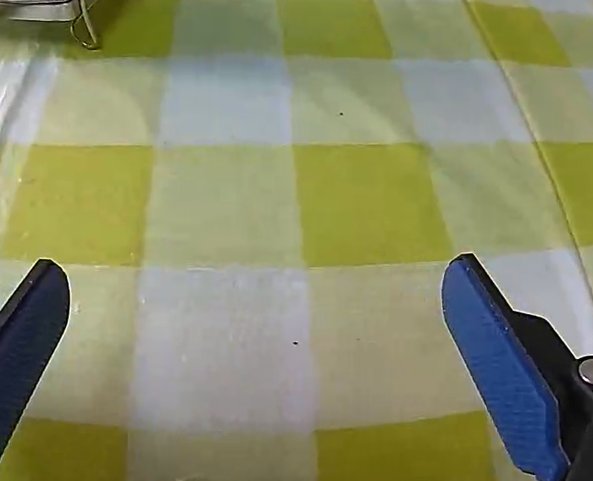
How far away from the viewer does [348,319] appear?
17.8 centimetres

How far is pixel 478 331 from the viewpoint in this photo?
4.02 inches

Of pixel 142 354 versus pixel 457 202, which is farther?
pixel 457 202

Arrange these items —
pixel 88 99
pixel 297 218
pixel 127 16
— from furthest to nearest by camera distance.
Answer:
pixel 127 16, pixel 88 99, pixel 297 218

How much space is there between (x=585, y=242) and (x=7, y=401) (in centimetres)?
21.2

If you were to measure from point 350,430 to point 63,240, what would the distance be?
0.12m

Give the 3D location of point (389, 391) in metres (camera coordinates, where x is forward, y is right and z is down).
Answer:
(0.165, 0.030, 0.050)

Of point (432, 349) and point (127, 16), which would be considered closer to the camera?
point (432, 349)

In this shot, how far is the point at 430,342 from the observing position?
0.17 m

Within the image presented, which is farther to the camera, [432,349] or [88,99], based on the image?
[88,99]

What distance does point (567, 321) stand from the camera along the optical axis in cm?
18.1

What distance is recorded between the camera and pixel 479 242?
0.20 meters

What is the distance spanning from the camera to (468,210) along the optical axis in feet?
0.67

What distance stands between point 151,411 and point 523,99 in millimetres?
220

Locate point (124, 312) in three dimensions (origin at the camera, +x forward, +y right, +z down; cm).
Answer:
(17.2, -5.8, 2.6)

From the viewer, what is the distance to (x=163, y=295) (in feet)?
0.58

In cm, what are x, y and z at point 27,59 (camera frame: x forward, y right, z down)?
(23.3, -14.0, -8.9)

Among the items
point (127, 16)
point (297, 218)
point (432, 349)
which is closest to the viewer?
point (432, 349)

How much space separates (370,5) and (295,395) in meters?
0.22

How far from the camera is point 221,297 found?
0.586 ft

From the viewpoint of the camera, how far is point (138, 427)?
0.15 metres

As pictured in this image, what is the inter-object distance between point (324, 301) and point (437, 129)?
0.10 metres

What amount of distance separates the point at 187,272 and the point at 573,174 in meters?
0.17
